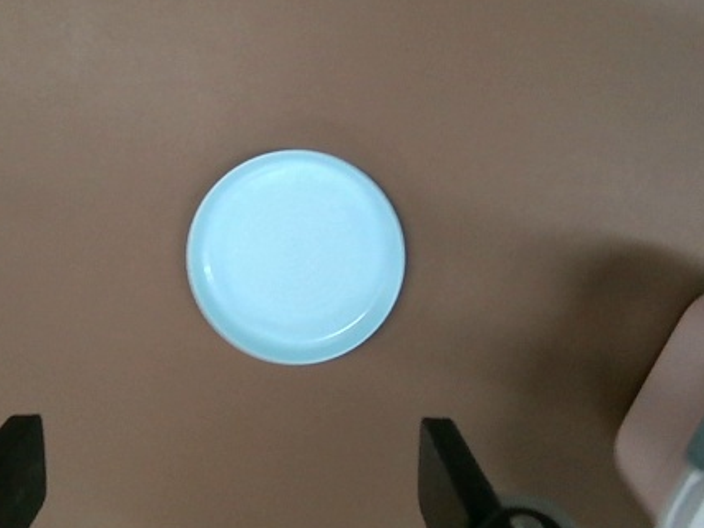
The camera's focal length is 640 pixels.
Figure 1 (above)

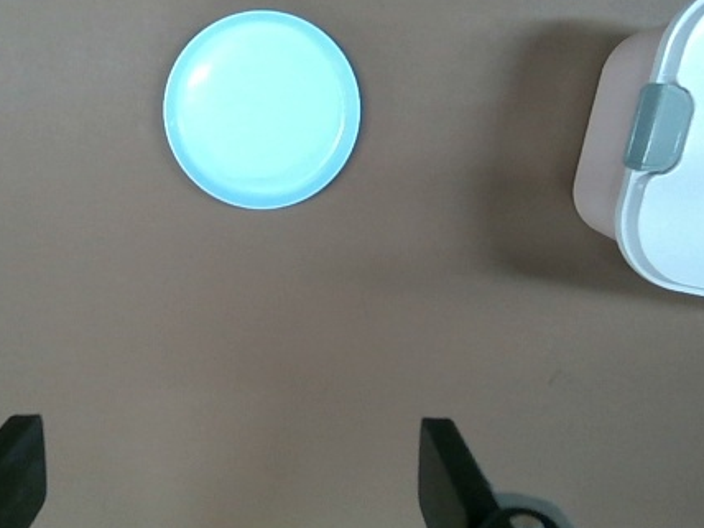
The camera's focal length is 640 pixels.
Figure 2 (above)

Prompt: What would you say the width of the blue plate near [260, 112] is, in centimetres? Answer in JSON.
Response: {"estimate_cm": 18.8}

